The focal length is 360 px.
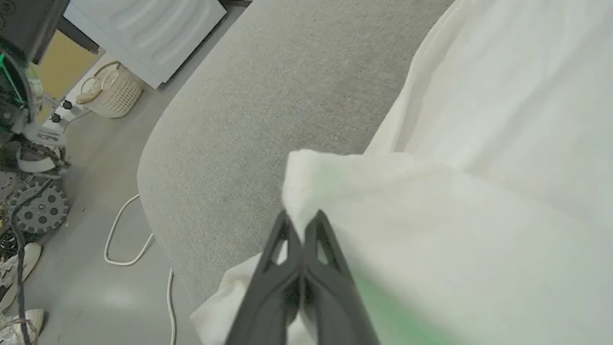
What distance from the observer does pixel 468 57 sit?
189 mm

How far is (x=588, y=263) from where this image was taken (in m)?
0.121

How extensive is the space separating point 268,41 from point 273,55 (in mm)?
31

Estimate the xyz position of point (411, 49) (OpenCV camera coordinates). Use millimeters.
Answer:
(65, -76, 220)

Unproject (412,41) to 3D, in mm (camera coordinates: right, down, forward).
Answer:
(67, -82, 223)

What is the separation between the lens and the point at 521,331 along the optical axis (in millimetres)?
124

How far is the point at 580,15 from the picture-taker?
166 mm

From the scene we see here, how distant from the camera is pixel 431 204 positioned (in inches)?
6.00

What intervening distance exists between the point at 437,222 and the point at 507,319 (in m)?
0.043

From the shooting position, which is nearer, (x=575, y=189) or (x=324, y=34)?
(x=575, y=189)

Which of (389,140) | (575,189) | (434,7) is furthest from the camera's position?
(434,7)

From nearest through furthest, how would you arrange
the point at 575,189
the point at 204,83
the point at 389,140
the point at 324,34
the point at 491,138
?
the point at 575,189 < the point at 491,138 < the point at 389,140 < the point at 324,34 < the point at 204,83

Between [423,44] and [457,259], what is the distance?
13.2 cm

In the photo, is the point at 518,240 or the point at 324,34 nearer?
the point at 518,240

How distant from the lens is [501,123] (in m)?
0.160

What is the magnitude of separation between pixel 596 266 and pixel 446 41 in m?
0.136

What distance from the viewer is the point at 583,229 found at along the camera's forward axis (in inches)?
4.93

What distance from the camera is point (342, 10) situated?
28.9cm

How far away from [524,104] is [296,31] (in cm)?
21.0

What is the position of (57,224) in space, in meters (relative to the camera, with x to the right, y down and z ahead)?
(-1.096, 0.230, 1.538)

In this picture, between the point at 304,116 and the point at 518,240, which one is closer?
the point at 518,240

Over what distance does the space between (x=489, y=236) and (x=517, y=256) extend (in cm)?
1.2

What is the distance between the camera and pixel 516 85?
0.542ft
